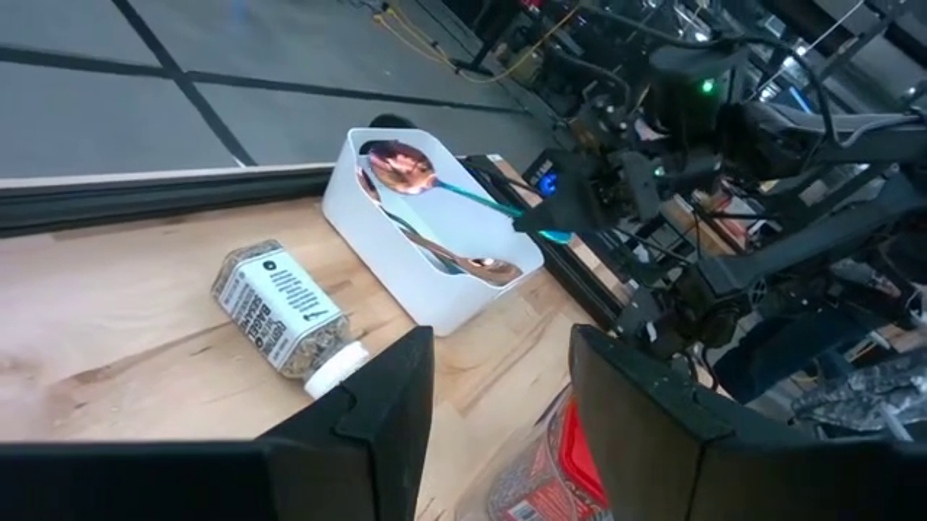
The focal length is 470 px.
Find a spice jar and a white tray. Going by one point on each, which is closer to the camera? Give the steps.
Spice jar: pixel (286, 313), depth: about 29.1 cm
White tray: pixel (420, 275), depth: about 40.0 cm
Compare the depths: 29.1 < 40.0
Closer: spice jar
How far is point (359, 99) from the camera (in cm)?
277.1
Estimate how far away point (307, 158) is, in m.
2.05
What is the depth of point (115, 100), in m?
1.59
